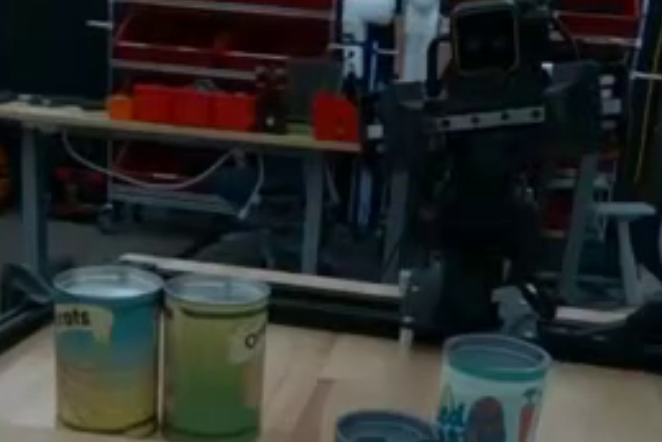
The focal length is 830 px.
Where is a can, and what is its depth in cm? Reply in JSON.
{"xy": [108, 348], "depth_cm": 50.7}
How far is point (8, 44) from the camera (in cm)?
357.7
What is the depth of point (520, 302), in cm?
76.8
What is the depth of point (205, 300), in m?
0.511
